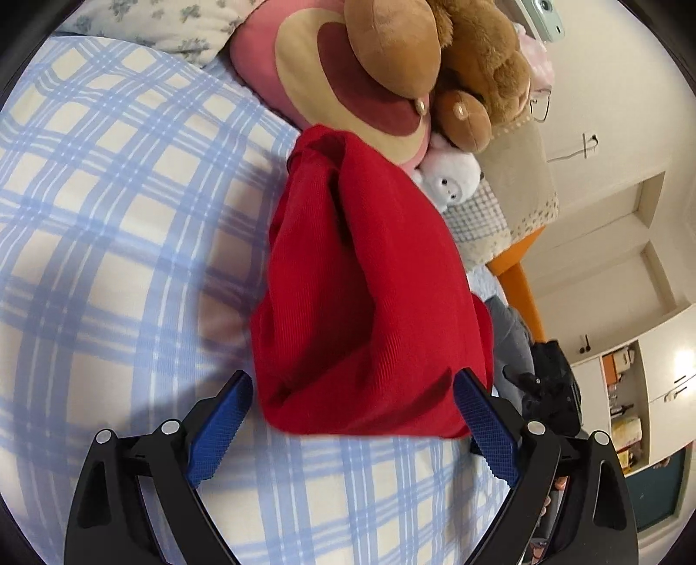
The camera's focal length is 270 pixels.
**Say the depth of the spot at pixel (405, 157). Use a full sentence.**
The z-distance from the camera to the spot at pixel (405, 157) is 0.323 meters.

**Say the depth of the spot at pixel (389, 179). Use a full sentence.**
The z-distance from the camera to the spot at pixel (389, 179) is 0.125 meters.

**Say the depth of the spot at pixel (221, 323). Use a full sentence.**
The z-distance from the camera to the spot at pixel (221, 323) is 0.130 meters.

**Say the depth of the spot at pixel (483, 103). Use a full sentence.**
The z-distance from the camera to the spot at pixel (483, 103) is 0.301 meters.

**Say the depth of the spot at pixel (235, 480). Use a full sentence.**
The z-distance from the camera to the spot at pixel (235, 480) is 0.094 meters.

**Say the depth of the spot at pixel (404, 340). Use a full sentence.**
The z-distance from the camera to the spot at pixel (404, 340) is 0.084 meters.

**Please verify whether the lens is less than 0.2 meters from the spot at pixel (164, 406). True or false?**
True

